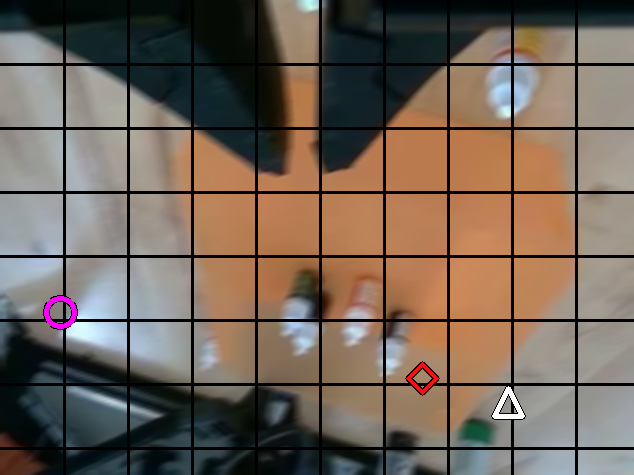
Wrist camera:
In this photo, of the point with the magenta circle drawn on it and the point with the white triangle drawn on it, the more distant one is the point with the magenta circle drawn on it.
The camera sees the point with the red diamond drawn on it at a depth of 46 cm.
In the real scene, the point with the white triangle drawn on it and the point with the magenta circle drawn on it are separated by 49 cm, point to point.
